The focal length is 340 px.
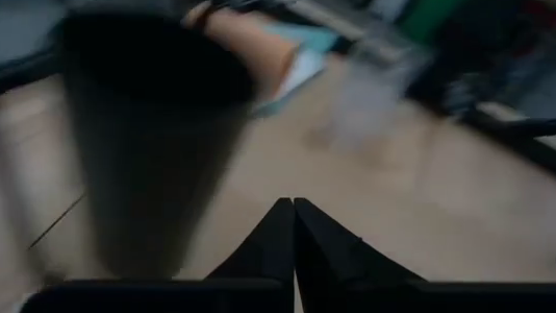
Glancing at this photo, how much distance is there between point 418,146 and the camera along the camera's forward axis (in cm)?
49.6

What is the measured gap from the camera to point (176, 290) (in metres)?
0.034

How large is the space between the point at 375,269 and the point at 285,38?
14.80 inches

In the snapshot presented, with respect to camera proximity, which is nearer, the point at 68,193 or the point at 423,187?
the point at 68,193

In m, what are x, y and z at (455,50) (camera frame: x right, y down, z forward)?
(0.279, -0.166, 0.538)

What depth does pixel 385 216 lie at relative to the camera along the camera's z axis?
0.368 m

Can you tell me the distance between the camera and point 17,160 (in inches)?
10.29

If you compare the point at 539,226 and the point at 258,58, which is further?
the point at 539,226

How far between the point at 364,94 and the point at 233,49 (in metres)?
0.258

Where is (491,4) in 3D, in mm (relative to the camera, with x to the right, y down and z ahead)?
(306, -217, 491)

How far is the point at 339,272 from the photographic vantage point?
0.202 feet

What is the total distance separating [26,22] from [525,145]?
0.754m

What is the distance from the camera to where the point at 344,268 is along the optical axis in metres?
0.063

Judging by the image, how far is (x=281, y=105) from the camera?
0.448 meters

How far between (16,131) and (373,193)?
357 mm

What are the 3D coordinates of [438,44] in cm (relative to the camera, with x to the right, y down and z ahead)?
(25.8, -18.0, 55.0)

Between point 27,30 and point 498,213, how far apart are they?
611 mm

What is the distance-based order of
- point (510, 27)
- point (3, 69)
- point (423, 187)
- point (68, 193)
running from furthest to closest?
point (510, 27), point (423, 187), point (3, 69), point (68, 193)

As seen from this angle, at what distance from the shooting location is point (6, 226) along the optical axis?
0.225m

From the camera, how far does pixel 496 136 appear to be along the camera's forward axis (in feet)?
1.945

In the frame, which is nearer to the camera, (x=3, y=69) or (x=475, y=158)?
(x=3, y=69)

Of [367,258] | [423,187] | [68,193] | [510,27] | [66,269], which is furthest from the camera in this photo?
[510,27]

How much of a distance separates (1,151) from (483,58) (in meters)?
0.620
